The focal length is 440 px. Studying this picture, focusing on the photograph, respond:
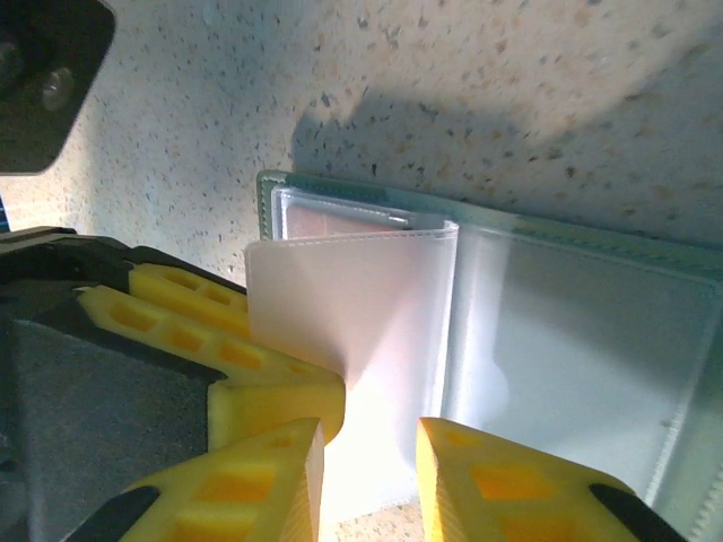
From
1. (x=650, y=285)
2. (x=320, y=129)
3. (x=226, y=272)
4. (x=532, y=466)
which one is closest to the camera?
(x=532, y=466)

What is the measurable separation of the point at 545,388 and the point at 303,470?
73mm

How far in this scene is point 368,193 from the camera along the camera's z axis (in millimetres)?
142

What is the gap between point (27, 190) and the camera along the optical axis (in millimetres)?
426

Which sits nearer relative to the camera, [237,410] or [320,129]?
[237,410]

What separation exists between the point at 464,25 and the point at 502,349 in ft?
0.277

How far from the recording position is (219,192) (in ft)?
0.668

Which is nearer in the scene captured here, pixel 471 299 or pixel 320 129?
pixel 471 299

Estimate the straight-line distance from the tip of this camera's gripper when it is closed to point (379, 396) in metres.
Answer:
0.032

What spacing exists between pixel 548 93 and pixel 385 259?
0.054m

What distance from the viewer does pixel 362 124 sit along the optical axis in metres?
0.139

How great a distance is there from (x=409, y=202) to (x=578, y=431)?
7.7 centimetres

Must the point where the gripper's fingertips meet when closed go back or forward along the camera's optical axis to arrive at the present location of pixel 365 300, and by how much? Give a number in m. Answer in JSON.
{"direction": "forward", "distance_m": 0.019}

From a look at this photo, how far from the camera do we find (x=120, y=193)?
10.97 inches

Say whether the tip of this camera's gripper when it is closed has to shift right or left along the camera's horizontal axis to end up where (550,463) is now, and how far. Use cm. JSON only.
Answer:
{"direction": "right", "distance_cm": 2.8}

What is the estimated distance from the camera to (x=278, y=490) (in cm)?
6.2

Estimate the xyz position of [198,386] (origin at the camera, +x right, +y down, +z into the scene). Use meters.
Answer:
(-0.030, 0.020, 0.081)

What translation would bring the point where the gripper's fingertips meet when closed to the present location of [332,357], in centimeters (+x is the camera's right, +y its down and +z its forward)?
(-0.9, -1.4, 2.1)

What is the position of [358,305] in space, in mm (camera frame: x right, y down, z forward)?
(-1, 8, 112)

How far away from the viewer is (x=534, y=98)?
0.104 m

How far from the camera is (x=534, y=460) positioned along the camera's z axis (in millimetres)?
70

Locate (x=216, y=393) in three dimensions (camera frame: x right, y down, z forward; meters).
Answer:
(-0.027, 0.022, 0.081)

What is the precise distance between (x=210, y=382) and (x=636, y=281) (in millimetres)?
93

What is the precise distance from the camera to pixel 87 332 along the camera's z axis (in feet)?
0.267

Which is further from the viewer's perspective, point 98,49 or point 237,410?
point 98,49

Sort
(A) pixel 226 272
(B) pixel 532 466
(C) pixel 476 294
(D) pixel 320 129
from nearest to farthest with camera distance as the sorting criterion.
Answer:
(B) pixel 532 466
(C) pixel 476 294
(D) pixel 320 129
(A) pixel 226 272
